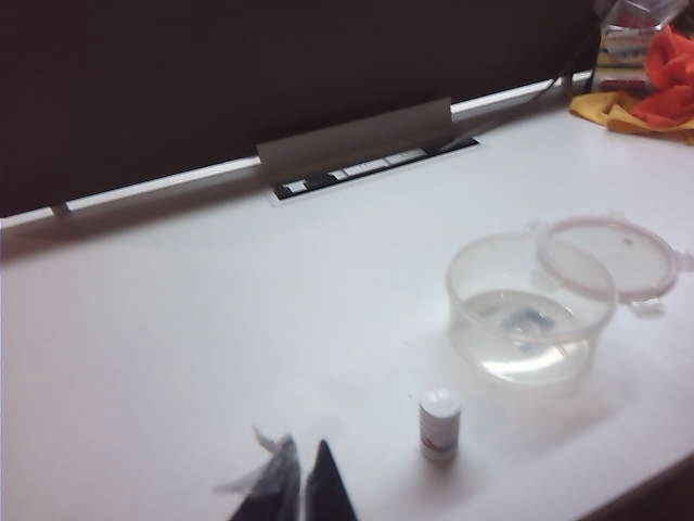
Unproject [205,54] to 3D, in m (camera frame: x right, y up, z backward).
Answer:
(-0.205, 0.281, -0.673)

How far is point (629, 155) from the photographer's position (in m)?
0.791

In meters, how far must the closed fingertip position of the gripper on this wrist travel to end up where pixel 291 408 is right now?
0.379

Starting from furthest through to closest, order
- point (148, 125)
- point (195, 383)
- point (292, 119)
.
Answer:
point (292, 119)
point (148, 125)
point (195, 383)

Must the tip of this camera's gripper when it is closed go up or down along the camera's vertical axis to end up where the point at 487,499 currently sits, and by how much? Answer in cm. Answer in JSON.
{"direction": "down", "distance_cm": 14.5}

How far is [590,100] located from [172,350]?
818mm

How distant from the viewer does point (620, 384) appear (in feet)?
1.495

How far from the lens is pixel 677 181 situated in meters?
0.721

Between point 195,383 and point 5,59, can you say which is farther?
point 5,59

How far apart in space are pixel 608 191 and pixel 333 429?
1.754 feet

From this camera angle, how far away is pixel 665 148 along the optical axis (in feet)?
2.637

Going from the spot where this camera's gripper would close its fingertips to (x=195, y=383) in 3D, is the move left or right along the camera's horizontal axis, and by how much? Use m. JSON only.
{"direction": "left", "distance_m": 0.149}

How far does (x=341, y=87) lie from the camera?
30.93 inches

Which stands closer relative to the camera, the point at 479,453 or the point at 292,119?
the point at 479,453

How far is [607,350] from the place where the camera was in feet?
1.600

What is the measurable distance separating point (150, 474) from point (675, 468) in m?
0.429

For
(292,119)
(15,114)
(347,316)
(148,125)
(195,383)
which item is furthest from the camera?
(292,119)

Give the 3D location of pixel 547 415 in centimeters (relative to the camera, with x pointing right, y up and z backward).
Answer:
(16.8, -13.5, -43.6)

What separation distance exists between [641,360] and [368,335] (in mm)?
266

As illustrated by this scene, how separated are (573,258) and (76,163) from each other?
2.178 feet

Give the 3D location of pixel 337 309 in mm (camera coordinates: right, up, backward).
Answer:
(-21, -54, -554)

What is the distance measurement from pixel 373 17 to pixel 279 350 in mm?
522

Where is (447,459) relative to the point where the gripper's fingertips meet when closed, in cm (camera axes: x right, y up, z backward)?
(8.5, -12.6, -31.4)

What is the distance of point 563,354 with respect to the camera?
0.486 metres

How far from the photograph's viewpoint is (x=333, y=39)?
0.735 meters

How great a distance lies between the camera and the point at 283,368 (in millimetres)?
494

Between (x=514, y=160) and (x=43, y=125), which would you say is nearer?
(x=43, y=125)
